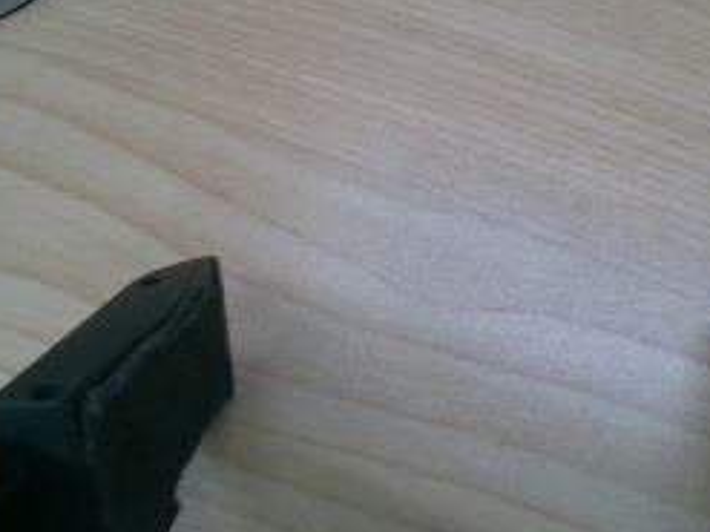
**What depth would a depth sensor at the camera report for the spot at column 191, row 217? Roughly is fine.**
approx. 12 cm

**What's the distance to the spot at column 412, row 116 from the camera position? Roughly is fine.**
approx. 12 cm

**Say the depth of the spot at column 446, row 136. Roughly is fine.**
approx. 12 cm

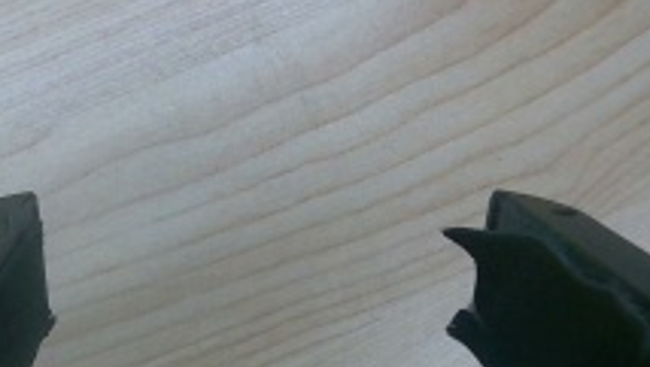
**What depth would a depth sensor at the camera report for the spot at column 557, row 13? Roughly is fine.**
approx. 21 cm

**What's the distance to the spot at column 536, row 10 from the camera position? Roughly is fine.**
approx. 21 cm

**Say the depth of the spot at column 584, row 280. Roughly is fine.**
approx. 9 cm

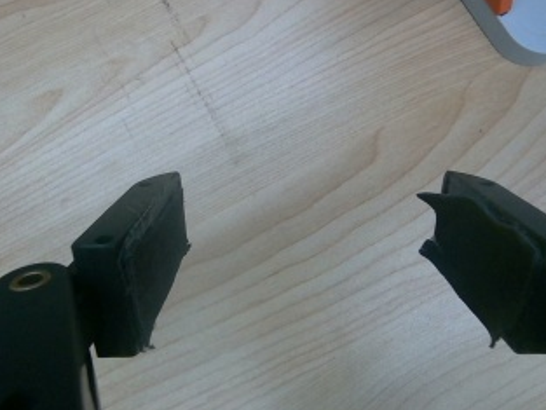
**What depth would a depth sensor at the camera report for the spot at column 262, row 304? Roughly is fine.**
approx. 18 cm

**What's the distance to the spot at column 489, row 220 from the camera position? Roughly is fine.**
approx. 8 cm

**Say the depth of the spot at column 505, row 56. Roughly is fine.**
approx. 19 cm

